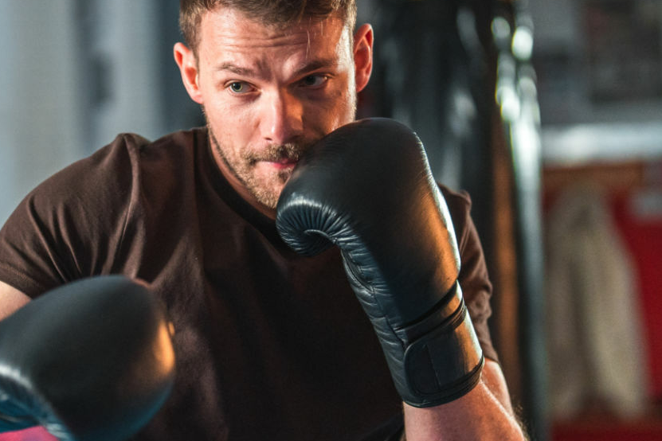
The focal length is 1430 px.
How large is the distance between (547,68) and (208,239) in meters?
7.72

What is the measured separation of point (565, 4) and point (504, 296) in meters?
6.25

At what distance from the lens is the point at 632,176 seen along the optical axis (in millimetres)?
8802

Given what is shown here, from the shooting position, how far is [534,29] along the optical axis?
9.04m

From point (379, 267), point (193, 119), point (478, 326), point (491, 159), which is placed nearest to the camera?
point (379, 267)

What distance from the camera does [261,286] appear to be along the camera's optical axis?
1.47 m

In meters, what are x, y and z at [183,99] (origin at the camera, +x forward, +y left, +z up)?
(7.04, 0.73, 0.60)

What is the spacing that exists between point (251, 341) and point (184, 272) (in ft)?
0.32

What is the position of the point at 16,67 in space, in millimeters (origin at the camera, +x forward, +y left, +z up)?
(5747, 1280, 628)

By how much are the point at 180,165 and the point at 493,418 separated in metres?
0.42

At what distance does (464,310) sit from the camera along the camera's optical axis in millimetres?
1385

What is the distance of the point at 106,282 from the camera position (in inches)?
44.4

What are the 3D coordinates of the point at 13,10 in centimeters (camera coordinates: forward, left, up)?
(575, 129, 86)

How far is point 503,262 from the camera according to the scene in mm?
3125

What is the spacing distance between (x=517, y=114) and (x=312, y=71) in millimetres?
1938

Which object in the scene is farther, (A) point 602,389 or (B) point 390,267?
(A) point 602,389

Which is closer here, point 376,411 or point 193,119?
point 376,411

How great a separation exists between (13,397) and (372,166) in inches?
15.9

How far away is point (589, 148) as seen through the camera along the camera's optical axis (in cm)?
822

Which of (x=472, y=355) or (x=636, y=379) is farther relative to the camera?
(x=636, y=379)

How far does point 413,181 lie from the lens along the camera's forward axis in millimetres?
1348

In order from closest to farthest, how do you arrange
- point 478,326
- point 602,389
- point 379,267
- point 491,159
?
point 379,267 < point 478,326 < point 491,159 < point 602,389

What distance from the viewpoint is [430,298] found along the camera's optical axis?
1.34 m
